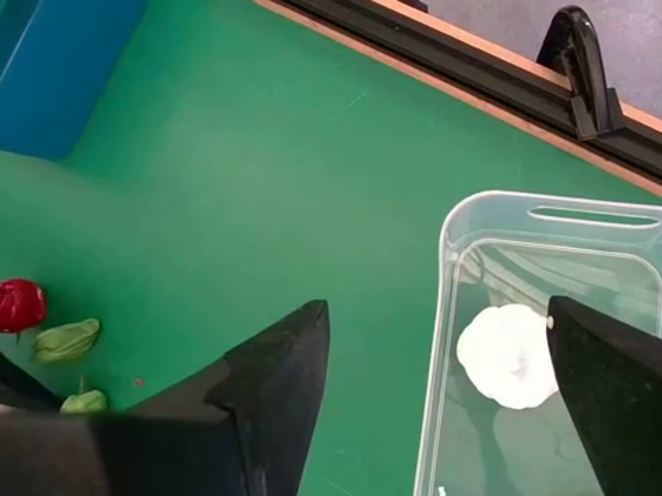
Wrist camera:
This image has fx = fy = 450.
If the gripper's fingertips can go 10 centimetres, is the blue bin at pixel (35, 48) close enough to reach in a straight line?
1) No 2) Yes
1)
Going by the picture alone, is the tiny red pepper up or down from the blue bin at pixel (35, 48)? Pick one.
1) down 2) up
1)
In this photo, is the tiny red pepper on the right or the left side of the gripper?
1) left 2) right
1)
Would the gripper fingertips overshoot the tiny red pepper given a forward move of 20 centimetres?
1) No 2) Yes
2)
